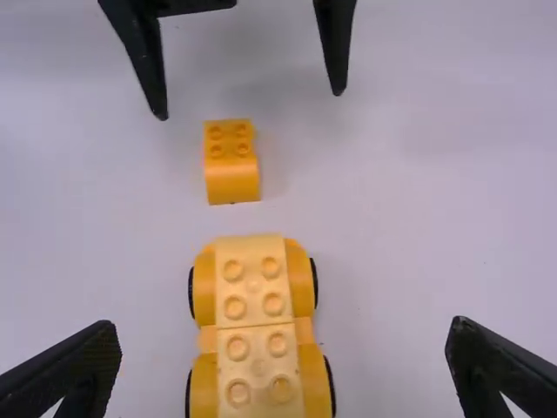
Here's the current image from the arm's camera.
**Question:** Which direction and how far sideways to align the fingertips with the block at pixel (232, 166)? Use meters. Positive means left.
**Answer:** 0.029

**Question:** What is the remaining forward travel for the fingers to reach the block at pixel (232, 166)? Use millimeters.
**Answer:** 123

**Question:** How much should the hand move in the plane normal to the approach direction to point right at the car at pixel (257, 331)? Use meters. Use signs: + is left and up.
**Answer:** [0.010, -0.029]

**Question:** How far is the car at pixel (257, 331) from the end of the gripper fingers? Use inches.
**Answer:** 1.7

